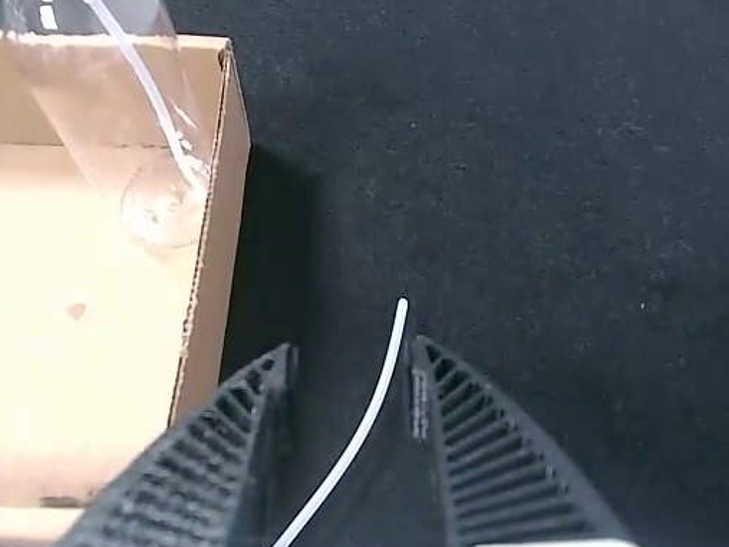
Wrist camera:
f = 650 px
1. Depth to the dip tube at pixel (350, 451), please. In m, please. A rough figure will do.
Roughly 0.20 meters from the viewpoint.
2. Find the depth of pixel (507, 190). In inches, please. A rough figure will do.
It's roughly 9 inches from the lens.
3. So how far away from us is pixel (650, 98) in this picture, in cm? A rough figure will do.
26 centimeters.
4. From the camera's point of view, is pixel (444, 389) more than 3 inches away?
Yes
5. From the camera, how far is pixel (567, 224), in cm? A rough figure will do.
Its depth is about 23 centimeters.
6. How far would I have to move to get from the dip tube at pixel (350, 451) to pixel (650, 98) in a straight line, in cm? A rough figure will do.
That's roughly 18 centimeters.
